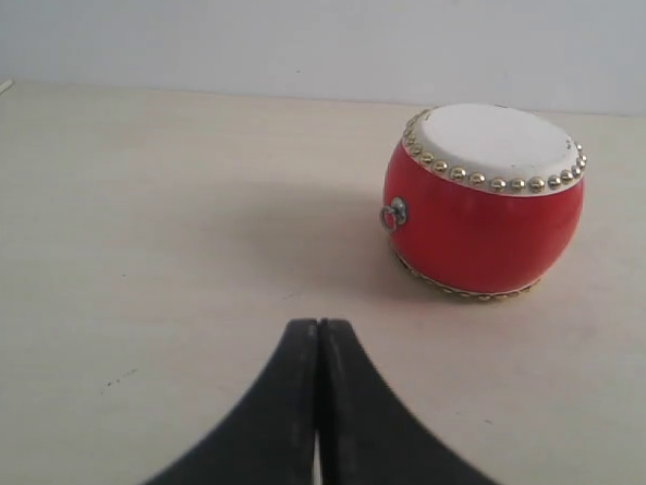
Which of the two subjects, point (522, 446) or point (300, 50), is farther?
point (300, 50)

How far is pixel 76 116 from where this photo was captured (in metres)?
0.606

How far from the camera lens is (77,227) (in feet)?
1.447

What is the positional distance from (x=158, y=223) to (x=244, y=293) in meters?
0.115

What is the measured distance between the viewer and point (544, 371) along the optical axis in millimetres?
350

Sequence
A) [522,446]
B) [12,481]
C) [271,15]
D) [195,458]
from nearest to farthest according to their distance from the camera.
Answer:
[195,458], [12,481], [522,446], [271,15]

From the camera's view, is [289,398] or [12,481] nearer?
[289,398]

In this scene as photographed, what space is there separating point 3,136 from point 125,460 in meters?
0.422

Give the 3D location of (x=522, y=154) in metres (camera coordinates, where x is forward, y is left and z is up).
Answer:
(0.350, -0.130, 0.058)

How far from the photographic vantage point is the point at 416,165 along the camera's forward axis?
1.181 ft

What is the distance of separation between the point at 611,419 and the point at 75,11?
2.164 ft

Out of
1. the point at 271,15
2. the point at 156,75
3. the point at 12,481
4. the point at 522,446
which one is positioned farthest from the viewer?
the point at 156,75

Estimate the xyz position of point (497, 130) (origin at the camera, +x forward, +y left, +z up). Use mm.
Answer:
(376, -123, 79)

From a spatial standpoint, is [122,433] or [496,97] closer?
[122,433]

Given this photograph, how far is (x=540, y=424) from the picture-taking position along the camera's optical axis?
31.8 cm

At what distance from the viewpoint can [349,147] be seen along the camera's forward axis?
583 millimetres

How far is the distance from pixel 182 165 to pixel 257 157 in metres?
0.076

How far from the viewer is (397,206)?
0.378 meters

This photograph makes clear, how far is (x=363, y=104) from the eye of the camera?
26.87 inches

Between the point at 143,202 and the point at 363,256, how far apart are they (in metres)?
0.203

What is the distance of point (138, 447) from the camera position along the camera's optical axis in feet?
0.961

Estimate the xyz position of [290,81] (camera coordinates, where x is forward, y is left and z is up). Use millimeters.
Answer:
(671, 41, 205)

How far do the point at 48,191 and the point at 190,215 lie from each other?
0.440ft
